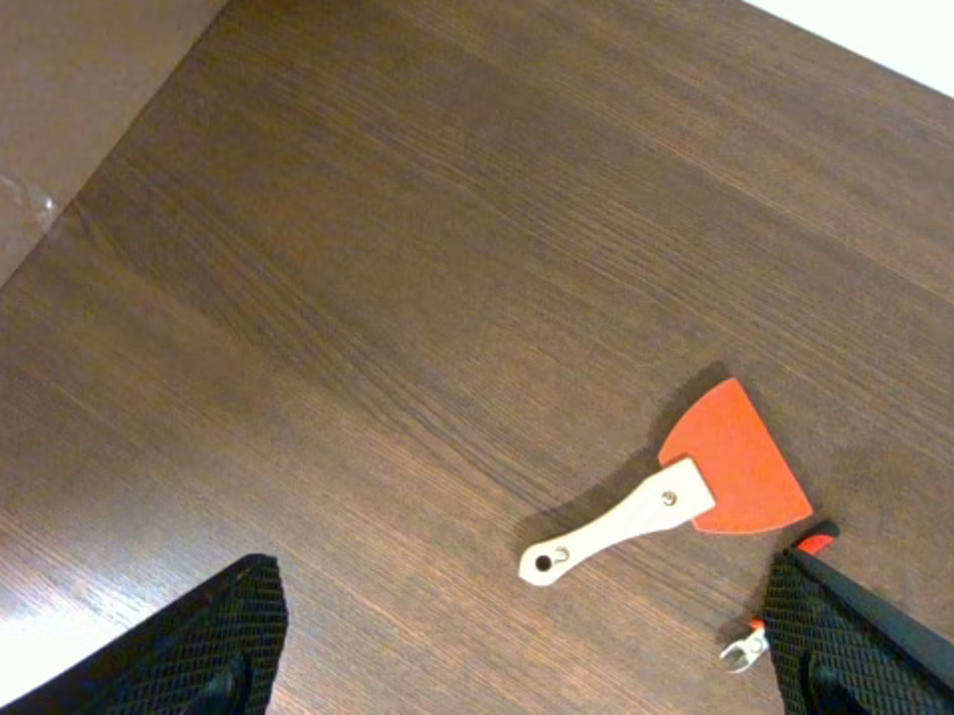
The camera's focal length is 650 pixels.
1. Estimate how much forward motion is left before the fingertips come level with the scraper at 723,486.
around 26.5 centimeters
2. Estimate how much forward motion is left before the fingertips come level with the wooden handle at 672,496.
around 26.1 centimeters
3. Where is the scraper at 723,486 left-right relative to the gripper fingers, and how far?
12.4 centimeters right
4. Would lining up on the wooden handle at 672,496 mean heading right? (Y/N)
Y
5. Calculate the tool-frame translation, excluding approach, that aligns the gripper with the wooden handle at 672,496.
9.0 centimeters right, 18.8 centimeters down
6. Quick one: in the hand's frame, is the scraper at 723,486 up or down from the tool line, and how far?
18.4 centimeters down
